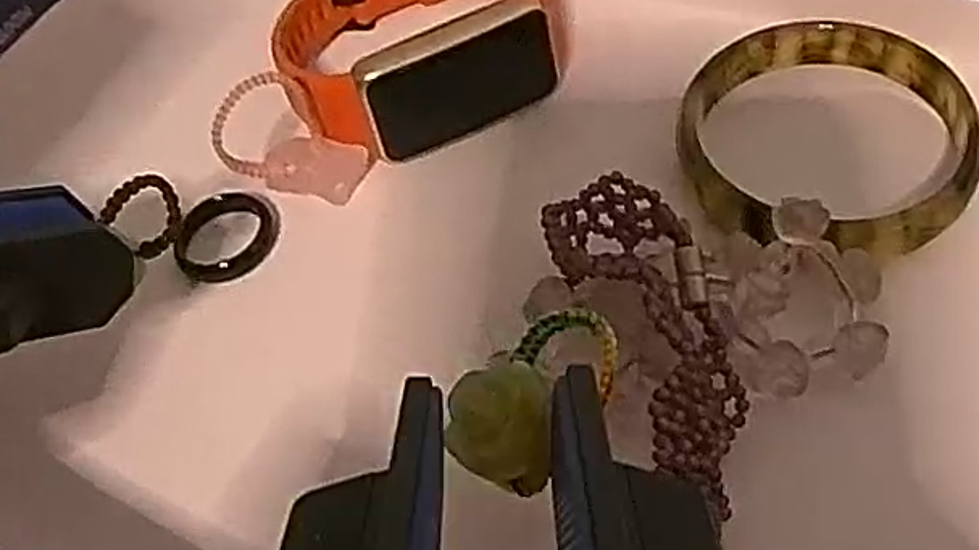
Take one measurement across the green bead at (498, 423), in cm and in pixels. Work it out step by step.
True size: about 1.7 cm
Opposite edges: (498, 360), (498, 484)
Size in the image = 484 - 360 = 124 px
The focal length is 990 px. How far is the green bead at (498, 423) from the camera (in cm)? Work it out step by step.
Depth = focal length * true size / size in the image = 990 * 1.7 / 124 = 13.6 cm
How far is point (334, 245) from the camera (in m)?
0.20
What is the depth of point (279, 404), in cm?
17.1
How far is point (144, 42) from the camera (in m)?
0.26
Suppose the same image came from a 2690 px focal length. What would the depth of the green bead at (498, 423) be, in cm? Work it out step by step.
Depth = focal length * true size / size in the image = 2690 * 1.7 / 124 = 36.9 cm
